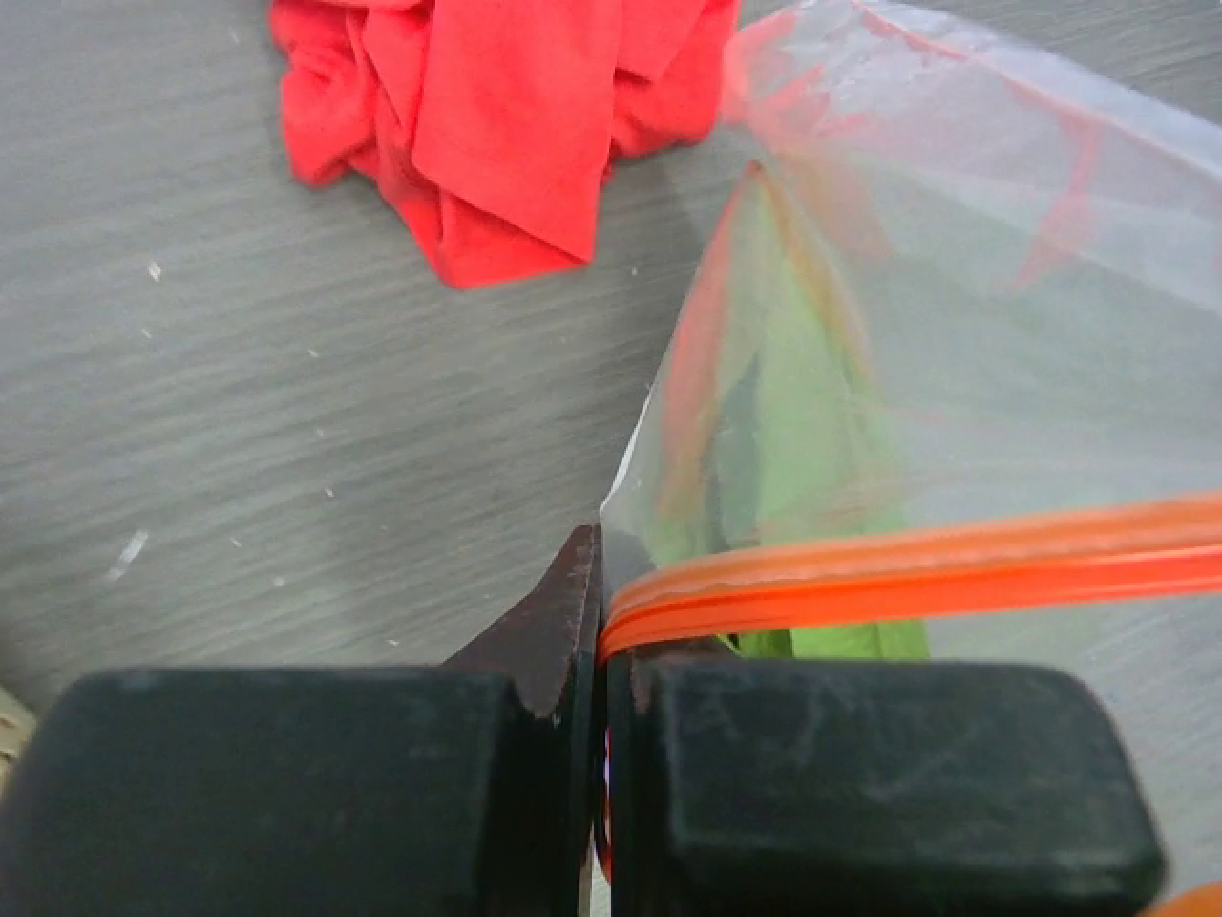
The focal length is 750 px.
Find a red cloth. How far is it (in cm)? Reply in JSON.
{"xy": [485, 113], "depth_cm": 29.2}
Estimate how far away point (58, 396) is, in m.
0.31
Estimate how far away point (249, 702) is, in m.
0.03
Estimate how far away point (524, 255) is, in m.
0.35
